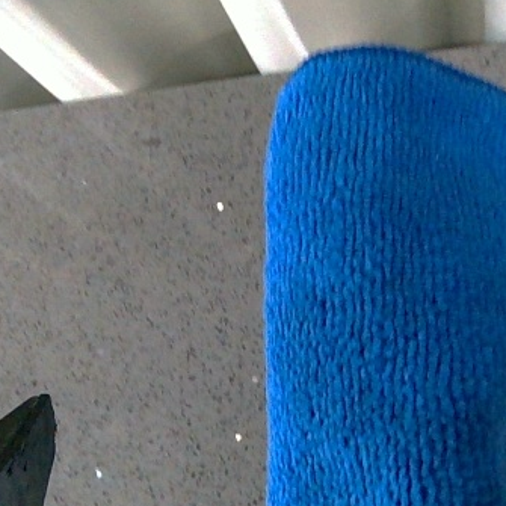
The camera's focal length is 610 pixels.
1. Is the towel @ (422, 198) higher or lower than the gripper's aim point in the wrist camera, and by what distance? In cm, please.
up: 2.7
2. To grab the towel @ (422, 198), do I steer left or right?
right
3. By how much should the gripper move forward to bring its tips level with the towel @ (422, 198)? In cm, please. Number only.
3.3
